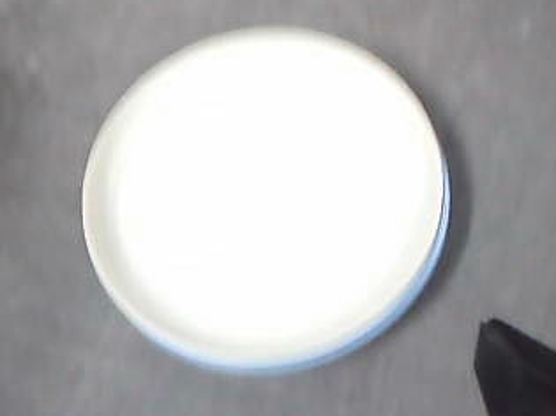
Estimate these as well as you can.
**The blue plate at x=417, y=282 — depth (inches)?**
It's roughly 16.5 in from the lens.

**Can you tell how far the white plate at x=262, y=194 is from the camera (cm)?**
It's 47.7 cm away.

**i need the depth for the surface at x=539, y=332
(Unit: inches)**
It's 16.4 in away.

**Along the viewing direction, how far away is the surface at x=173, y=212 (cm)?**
I'd estimate 47.5 cm.

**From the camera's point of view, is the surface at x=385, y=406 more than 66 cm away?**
No.

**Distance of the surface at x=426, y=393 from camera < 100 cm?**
Yes.

